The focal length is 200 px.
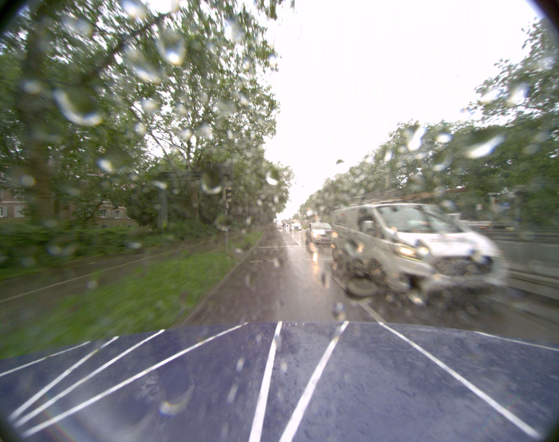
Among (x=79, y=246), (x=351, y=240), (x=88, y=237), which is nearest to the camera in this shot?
(x=351, y=240)

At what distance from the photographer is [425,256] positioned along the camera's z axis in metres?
3.20

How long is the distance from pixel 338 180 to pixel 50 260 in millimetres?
71803

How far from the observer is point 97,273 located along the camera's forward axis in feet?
19.3

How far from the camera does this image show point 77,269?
6.32m

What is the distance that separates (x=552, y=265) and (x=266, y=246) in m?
11.5

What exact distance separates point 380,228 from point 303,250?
6.92 meters

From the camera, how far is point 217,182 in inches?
516

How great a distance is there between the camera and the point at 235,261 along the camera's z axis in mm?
7499

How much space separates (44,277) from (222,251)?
613 centimetres

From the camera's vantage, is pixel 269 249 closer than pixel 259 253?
No

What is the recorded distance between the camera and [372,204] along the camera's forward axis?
17.1ft

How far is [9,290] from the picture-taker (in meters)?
4.56

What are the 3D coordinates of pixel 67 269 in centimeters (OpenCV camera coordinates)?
(-680, 146, 625)

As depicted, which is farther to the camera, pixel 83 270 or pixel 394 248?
pixel 83 270

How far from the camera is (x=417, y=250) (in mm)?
3365

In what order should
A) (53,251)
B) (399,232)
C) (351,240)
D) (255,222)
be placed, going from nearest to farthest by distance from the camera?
(399,232) < (351,240) < (53,251) < (255,222)

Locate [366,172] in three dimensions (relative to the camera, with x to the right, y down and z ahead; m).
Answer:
(18.47, -10.88, 42.27)

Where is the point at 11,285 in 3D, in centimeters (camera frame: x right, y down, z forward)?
(-652, 151, 475)

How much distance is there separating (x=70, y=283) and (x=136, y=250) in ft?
15.4

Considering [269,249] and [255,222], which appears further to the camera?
[255,222]

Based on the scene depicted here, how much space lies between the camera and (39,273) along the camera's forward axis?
561 centimetres

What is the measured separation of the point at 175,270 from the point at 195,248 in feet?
21.0
